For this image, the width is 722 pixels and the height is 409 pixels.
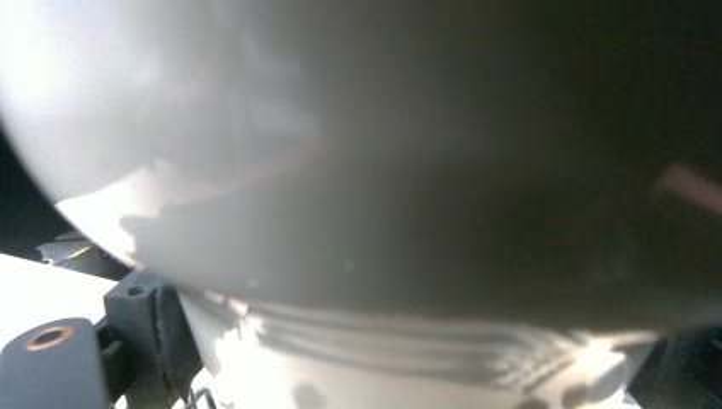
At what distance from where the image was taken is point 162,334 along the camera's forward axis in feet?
0.226

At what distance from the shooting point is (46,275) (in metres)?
0.417

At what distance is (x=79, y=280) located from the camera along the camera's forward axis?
412mm

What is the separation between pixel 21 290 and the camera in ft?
1.290
